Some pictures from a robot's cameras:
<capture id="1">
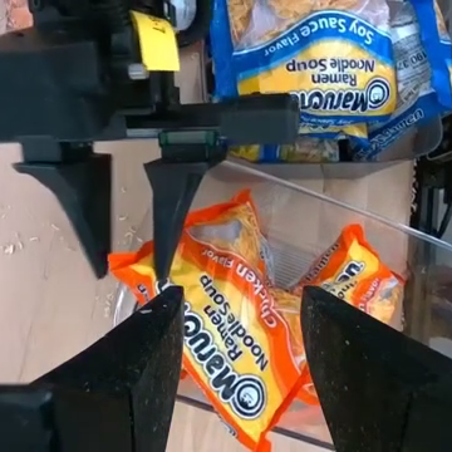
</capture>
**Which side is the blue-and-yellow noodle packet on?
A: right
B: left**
A

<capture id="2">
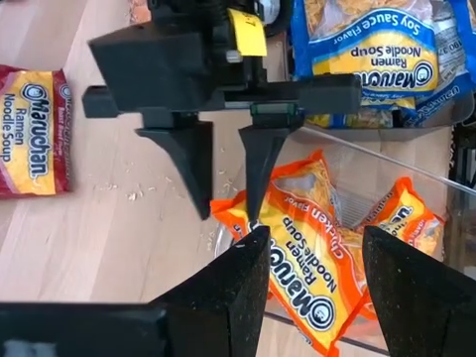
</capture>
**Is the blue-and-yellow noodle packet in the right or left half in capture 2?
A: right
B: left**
A

